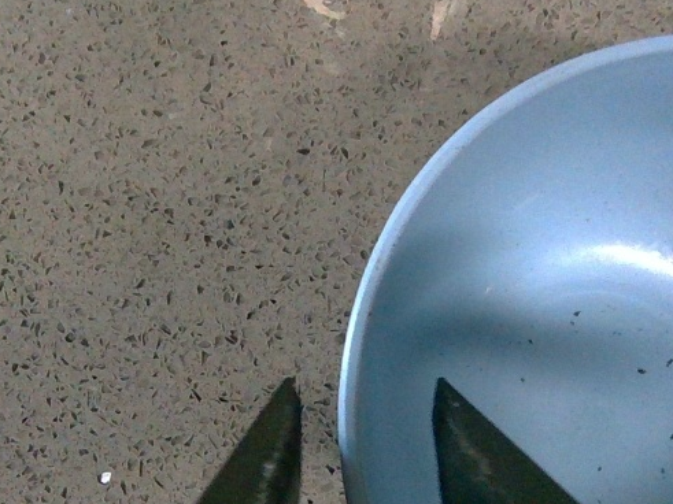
A string stretched from the point at (192,451) to the point at (306,58) would measure 11 centimetres.
The estimated distance from the point at (443,333) to the point at (210,503) is 8 centimetres.
Of the point at (525,382) and the point at (309,74), the one farther from the camera is the point at (309,74).
